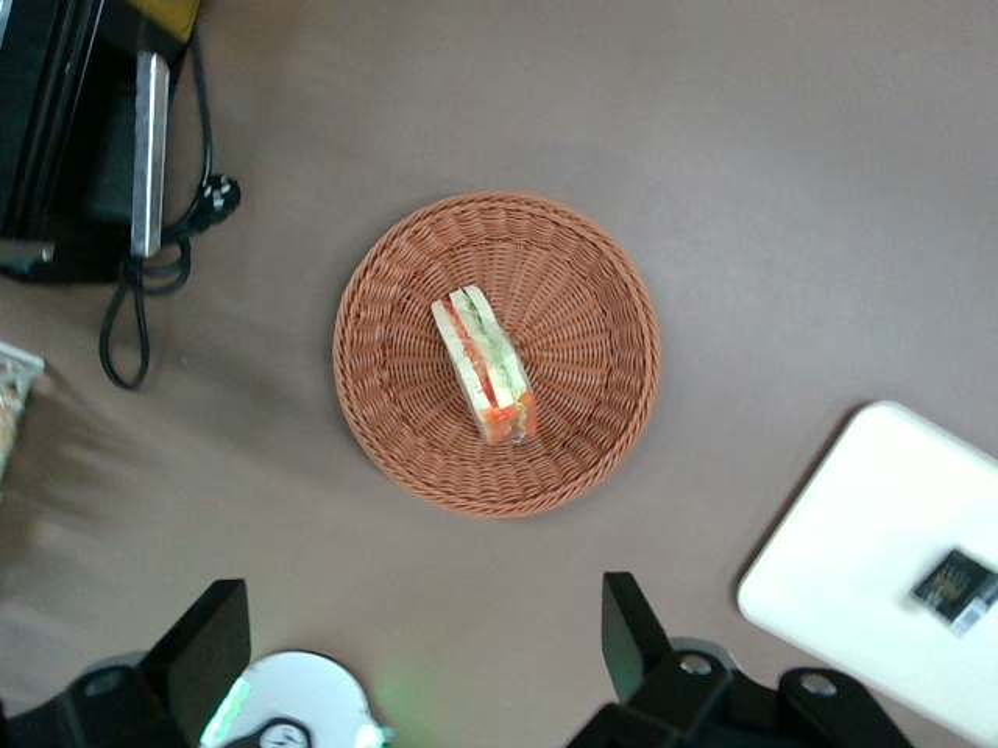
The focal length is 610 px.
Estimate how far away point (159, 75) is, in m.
0.460
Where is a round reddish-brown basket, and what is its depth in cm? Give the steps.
Pixel: (593, 310)
Opposite edges: (332, 355), (660, 355)
Size in pixels = 660 - 332 = 328 px
Physical size: about 29.3 cm
Distance from the camera = focal length * physical size / size in pixels = 610 * 29.3 / 328 = 54.5 cm
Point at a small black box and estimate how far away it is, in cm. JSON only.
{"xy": [956, 586], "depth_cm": 60.4}
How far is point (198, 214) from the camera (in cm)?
55.4
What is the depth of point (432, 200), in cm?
57.0
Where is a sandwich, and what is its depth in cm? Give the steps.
Pixel: (482, 362)
Opposite edges: (459, 377), (515, 353)
Size in pixels = sqrt((515 - 459)^2 + (377 - 353)^2) = 61 px
Physical size: about 5.0 cm
Distance from the camera = focal length * physical size / size in pixels = 610 * 5.0 / 61 = 50.0 cm
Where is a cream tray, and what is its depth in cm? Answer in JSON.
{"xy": [842, 577], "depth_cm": 63.7}
